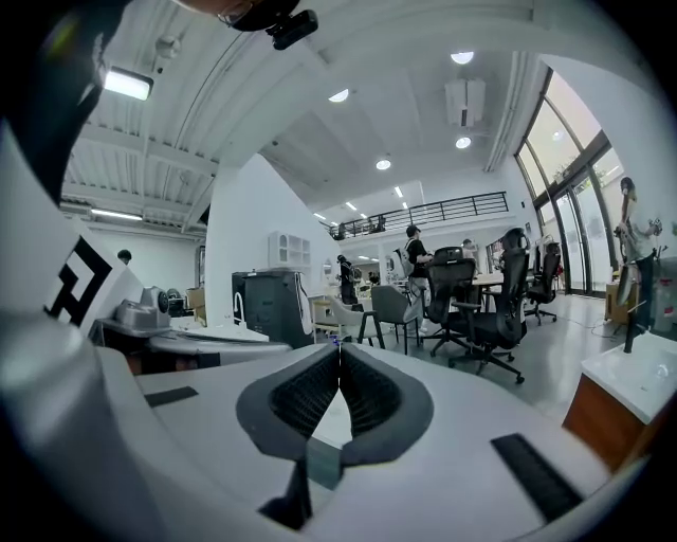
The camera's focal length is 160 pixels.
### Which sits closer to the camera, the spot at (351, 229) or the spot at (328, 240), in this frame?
the spot at (328, 240)

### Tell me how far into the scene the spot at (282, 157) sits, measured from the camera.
5.42 metres

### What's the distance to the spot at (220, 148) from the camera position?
1.43 metres

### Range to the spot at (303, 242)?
3.53 metres

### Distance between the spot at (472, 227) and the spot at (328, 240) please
4.82 metres

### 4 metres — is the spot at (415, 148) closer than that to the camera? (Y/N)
N

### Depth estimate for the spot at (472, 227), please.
4.35 metres

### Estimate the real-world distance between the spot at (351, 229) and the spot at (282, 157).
4.32 metres

